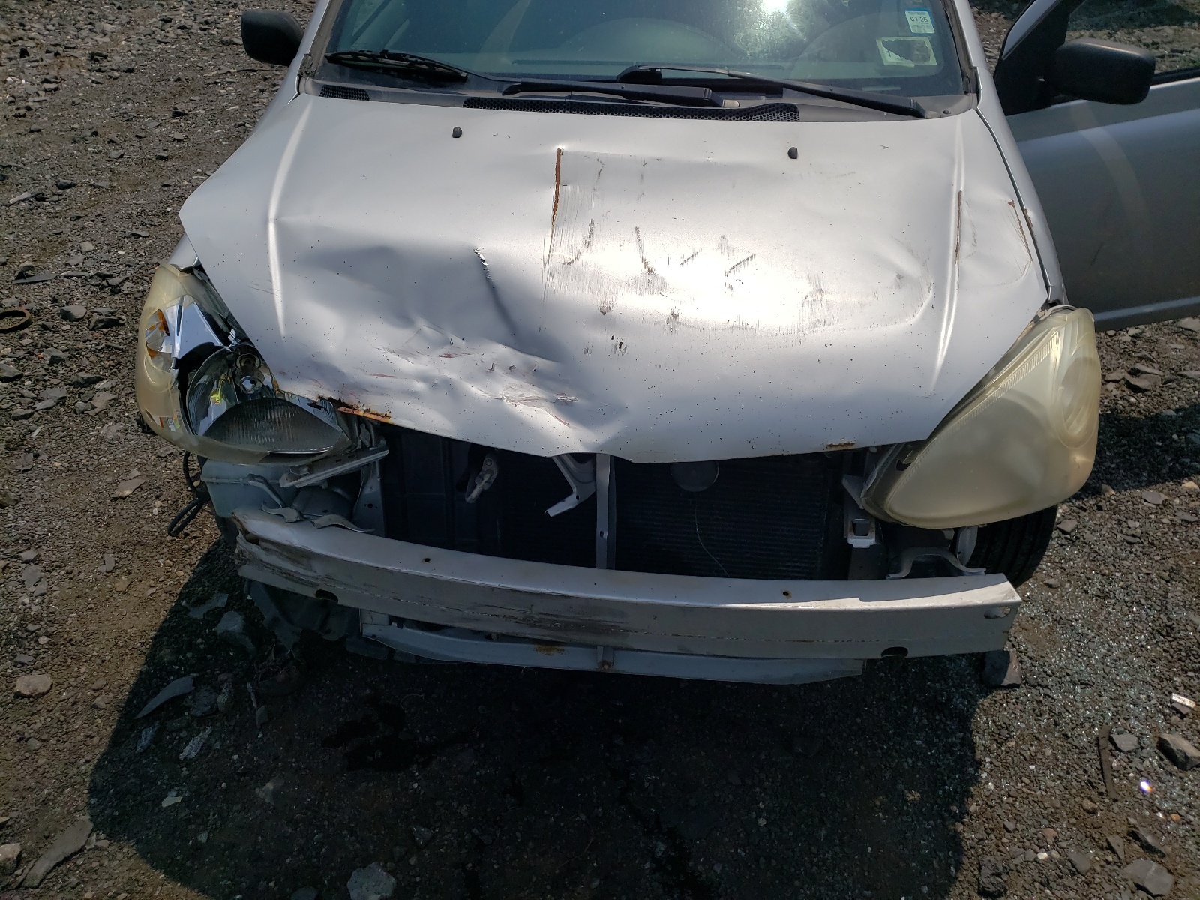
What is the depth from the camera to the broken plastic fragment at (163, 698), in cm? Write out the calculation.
Opposite edges: (136, 715), (193, 685)
True size across the view ≈ 13.0 cm
Apparent size = √((193 − 136)² + (715 − 685)²) = 64 px
Focal length ≈ 900 px
Depth = focal length × true size / apparent size = 900 × 13.0 / 64 = 182.8 cm
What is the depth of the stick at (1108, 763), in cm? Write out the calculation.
Opposite edges: (1102, 726), (1110, 799)
True size across the view ≈ 13.8 cm
Apparent size = √((1110 − 1102)² + (799 − 726)²) = 73 px
Depth = focal length × true size / apparent size = 900 × 13.8 / 73 = 170.1 cm
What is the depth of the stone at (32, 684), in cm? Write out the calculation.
Opposite edges: (14, 686), (51, 685)
True size across the view ≈ 7.4 cm
Apparent size = √((51 − 14)² + (686 − 685)²) = 37 px
Depth = focal length × true size / apparent size = 900 × 7.4 / 37 = 180.0 cm
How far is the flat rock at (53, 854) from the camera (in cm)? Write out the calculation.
Opposite edges: (22, 884), (92, 823)
True size across the view ≈ 15.8 cm
Apparent size = √((92 − 22)² + (884 − 823)²) = 93 px
Depth = focal length × true size / apparent size = 900 × 15.8 / 93 = 152.9 cm
